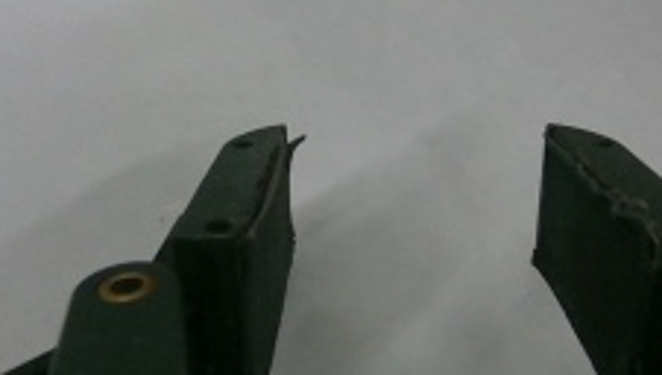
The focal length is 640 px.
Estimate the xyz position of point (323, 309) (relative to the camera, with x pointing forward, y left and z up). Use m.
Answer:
(0.118, 0.001, -0.022)

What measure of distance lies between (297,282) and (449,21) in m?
0.076

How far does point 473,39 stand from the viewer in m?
0.151

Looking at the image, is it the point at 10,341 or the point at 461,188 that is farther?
the point at 461,188

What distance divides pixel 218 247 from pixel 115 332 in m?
0.013

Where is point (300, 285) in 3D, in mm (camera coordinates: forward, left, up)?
(119, 5, -18)

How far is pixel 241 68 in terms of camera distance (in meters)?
0.137

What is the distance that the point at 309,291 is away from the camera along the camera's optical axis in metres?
0.119

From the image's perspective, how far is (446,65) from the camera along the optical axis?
5.76 inches

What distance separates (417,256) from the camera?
0.125 meters

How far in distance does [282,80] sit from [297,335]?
0.054 m

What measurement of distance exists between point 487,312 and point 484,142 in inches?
1.49

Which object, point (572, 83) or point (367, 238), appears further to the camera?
point (572, 83)

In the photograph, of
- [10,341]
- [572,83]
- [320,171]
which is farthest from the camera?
[572,83]

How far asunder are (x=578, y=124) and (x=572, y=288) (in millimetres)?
68

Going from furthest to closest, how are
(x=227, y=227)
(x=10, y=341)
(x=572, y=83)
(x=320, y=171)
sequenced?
(x=572, y=83), (x=320, y=171), (x=10, y=341), (x=227, y=227)

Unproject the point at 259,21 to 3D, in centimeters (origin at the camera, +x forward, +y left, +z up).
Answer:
(14.2, 1.6, 3.8)

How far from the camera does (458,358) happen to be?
0.118 m

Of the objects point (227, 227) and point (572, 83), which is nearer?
point (227, 227)

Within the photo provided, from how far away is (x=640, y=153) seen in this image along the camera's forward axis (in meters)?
0.146

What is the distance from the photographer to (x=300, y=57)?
0.140 m

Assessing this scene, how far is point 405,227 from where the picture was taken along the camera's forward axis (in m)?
0.128

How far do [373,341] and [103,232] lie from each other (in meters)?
0.052
